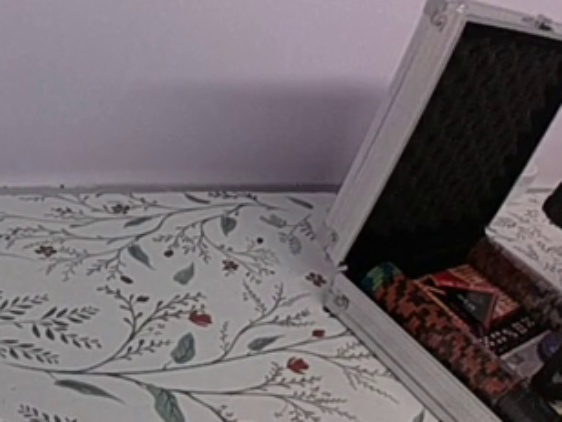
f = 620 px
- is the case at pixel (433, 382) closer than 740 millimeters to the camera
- yes
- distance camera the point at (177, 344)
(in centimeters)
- approx. 39.3 centimeters
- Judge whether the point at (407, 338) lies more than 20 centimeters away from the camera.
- yes
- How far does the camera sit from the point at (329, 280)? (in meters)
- approx. 0.505 meters
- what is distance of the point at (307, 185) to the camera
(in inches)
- approx. 26.6 inches
